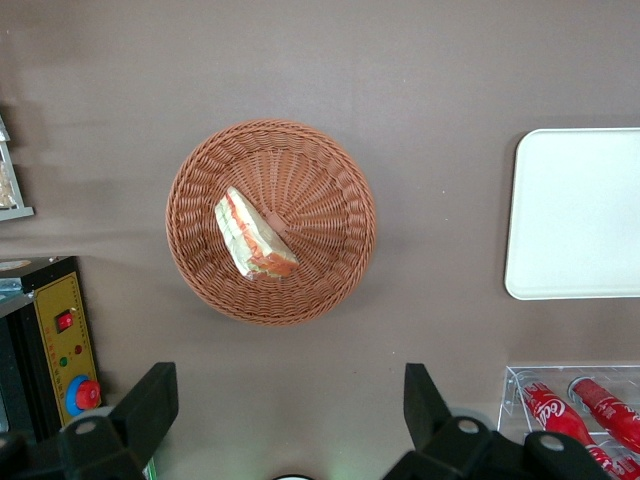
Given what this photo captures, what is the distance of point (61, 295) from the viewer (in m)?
0.557

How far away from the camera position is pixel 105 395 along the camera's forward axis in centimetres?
65.8

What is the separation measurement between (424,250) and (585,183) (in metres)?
0.262

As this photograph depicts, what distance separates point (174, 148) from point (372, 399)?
51.9cm

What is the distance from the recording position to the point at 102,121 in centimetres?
55.8

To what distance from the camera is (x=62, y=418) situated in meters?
0.540

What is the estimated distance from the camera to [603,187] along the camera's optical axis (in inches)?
23.18

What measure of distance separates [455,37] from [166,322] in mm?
614

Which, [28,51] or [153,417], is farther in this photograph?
[28,51]

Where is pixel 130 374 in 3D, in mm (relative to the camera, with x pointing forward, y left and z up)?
(650, 324, -218)

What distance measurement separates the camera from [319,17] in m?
0.533

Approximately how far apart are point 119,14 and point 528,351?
2.654 ft

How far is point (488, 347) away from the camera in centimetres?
65.0

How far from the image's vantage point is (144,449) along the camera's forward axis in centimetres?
12.1

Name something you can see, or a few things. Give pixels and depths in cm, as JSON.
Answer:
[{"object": "yellow panel", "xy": [65, 345], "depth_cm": 55.9}]

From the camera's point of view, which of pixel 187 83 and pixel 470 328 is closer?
pixel 187 83

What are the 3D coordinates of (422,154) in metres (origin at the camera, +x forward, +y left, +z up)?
(0.577, -0.149, 0.135)

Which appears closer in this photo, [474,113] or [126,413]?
[126,413]
